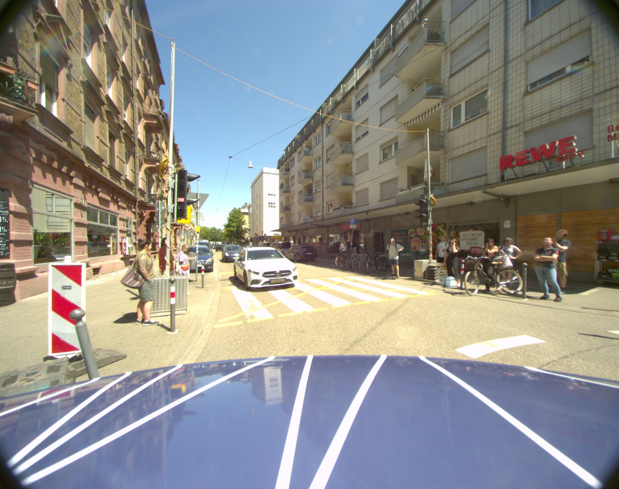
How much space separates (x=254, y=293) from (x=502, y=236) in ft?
35.0

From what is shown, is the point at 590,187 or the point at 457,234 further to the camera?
the point at 457,234

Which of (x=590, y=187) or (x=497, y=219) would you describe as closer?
(x=590, y=187)

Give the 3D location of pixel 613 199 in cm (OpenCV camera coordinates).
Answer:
(965, -151, 694)

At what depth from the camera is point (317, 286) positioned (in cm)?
862

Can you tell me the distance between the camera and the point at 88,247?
1161 cm

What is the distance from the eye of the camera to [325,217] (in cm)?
2299

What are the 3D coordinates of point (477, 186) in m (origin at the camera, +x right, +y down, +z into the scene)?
(7.69, -2.77, 10.04)

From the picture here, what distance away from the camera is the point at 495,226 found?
9.78 metres

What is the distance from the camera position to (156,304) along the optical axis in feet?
11.1

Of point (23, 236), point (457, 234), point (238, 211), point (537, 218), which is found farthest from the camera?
point (238, 211)

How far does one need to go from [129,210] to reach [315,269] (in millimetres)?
12678

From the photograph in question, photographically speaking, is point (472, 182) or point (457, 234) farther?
point (457, 234)

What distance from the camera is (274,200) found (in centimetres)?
5109

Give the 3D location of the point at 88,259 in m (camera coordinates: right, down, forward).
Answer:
(-9.60, 0.56, 9.38)

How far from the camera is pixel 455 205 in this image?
10.8 meters

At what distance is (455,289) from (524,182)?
14.6 ft

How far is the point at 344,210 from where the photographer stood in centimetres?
1838

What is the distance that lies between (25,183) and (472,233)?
1658 centimetres

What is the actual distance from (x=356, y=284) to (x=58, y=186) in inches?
441

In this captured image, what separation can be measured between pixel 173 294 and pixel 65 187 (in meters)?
7.45

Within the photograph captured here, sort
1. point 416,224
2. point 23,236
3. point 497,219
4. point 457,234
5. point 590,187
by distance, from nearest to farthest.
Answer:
point 23,236 < point 590,187 < point 497,219 < point 457,234 < point 416,224

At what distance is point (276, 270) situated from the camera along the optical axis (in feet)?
23.5
